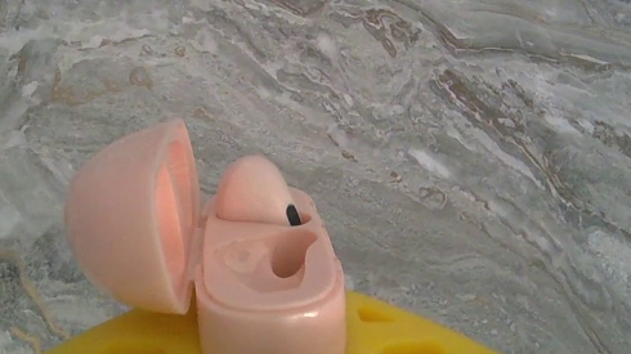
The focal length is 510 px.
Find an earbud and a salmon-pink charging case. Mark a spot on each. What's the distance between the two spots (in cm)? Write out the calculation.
Earbud: pixel (253, 192), depth ≈ 8.4 cm
Salmon-pink charging case: pixel (264, 273), depth ≈ 7.1 cm
Gap across the image ≈ 1.0 cm
Depth gap = 8.4 - 7.1 = 1.3 cm
Straight-line distance = sqrt(gap across the image^2 + depth gap^2) = sqrt(1.0^2 + 1.3^2) = 1.6 cm
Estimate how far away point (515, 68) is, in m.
0.440
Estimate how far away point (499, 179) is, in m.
0.365
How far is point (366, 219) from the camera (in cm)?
30.8
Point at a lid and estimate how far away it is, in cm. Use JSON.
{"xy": [133, 201], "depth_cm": 6.4}
